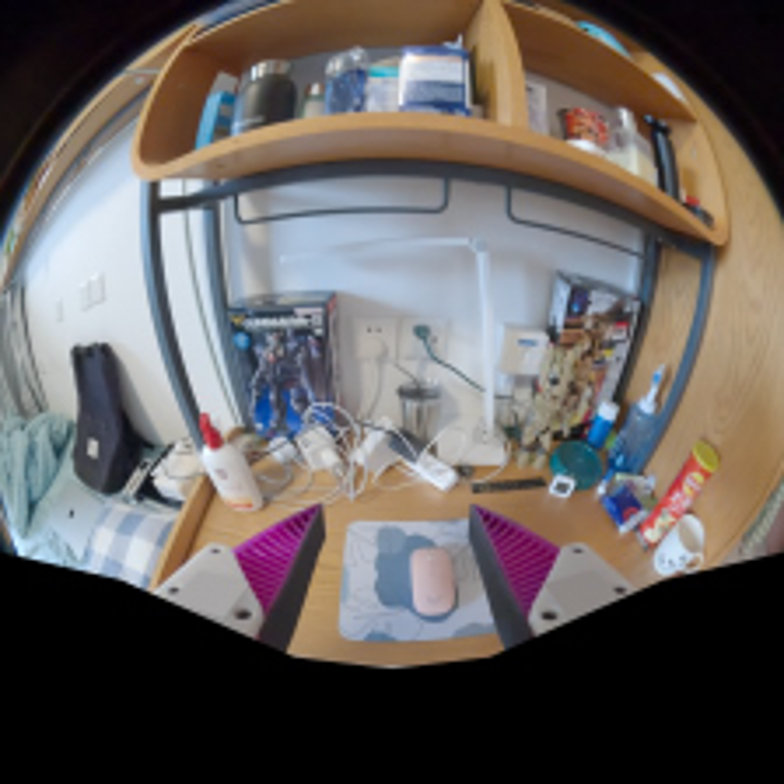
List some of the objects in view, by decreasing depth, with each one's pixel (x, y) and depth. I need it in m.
- white desk lamp: [484, 446]; 0.603 m
- clear glass cup: [421, 404]; 0.558 m
- white power strip: [425, 467]; 0.542 m
- boxed robot model kit: [285, 344]; 0.520 m
- boxed robot model kit: [589, 313]; 0.469 m
- white bottle with red cap: [236, 481]; 0.439 m
- blue snack packet: [621, 505]; 0.437 m
- pink computer mouse: [428, 568]; 0.367 m
- blue floral mouse pad: [376, 596]; 0.366 m
- white power strip: [211, 586]; 0.068 m

